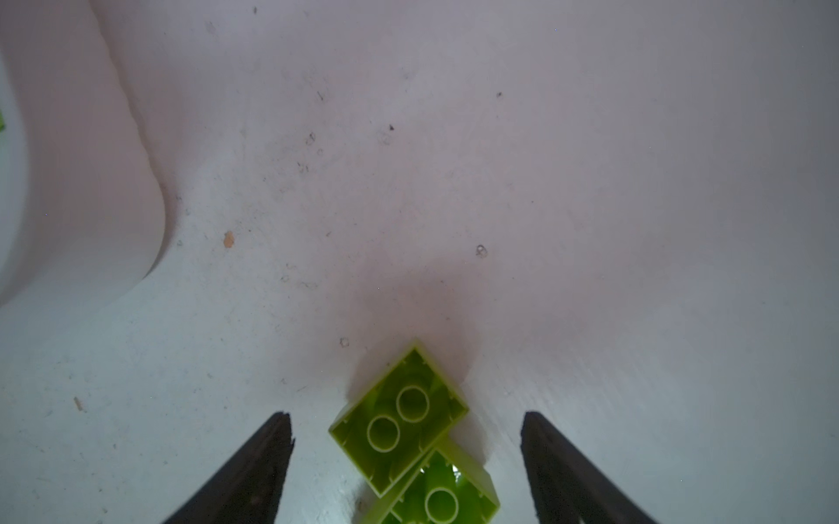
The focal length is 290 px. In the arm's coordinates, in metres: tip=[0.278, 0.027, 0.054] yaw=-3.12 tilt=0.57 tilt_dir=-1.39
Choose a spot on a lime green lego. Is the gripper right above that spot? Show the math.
Lime green lego: pixel (386, 430)
Where the gripper would land: (407, 398)
Offset right in the image: about -0.009 m
Offset up in the image: about -0.013 m
Image right, in the arm's axes = (cos(yaw), sin(yaw)) = (cos(-3.12), sin(-3.12)) = (-1.000, -0.022)
Image up, in the arm's axes = (-sin(yaw), cos(yaw)) = (0.022, -1.000)
Move = offset right * image right + offset up * image up = -0.009 * (-1.000, -0.022) + (-0.013) * (0.022, -1.000) = (0.009, 0.013) m
Goal = tip + move = (0.278, 0.027) + (0.009, 0.013) = (0.287, 0.040) m
Length of the move = sqrt(0.009^2 + 0.013^2) = 0.016 m
Lined up (within 0.02 m)? 0.016 < 0.02, so yes
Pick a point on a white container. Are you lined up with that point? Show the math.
White container: pixel (80, 190)
Where the gripper would land: (407, 398)
Offset right in the image: about -0.110 m
Offset up in the image: about 0.074 m
Image right, in the arm's axes = (cos(yaw), sin(yaw)) = (cos(-3.12), sin(-3.12)) = (-1.000, -0.022)
Image up, in the arm's axes = (-sin(yaw), cos(yaw)) = (0.022, -1.000)
Move = offset right * image right + offset up * image up = -0.110 * (-1.000, -0.022) + 0.074 * (0.022, -1.000) = (0.112, -0.072) m
Goal = tip + move = (0.278, 0.027) + (0.112, -0.072) = (0.390, -0.045) m
Length of the move = sqrt(0.112^2 + (-0.072)^2) = 0.133 m
Lined up (within 0.02 m)? 0.133 >= 0.02, so no
